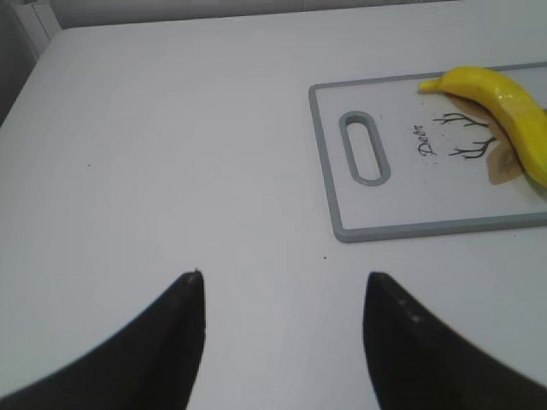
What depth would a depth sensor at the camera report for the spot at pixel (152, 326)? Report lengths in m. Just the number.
0.086
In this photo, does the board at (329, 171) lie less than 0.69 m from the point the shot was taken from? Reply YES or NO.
YES
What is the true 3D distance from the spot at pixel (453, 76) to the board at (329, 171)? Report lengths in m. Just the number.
0.190
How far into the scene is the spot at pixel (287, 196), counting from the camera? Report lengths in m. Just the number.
0.428
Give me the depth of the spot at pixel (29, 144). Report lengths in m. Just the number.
0.503
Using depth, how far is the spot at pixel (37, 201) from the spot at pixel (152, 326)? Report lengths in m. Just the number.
0.426
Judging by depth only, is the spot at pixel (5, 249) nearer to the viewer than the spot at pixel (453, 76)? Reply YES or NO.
YES
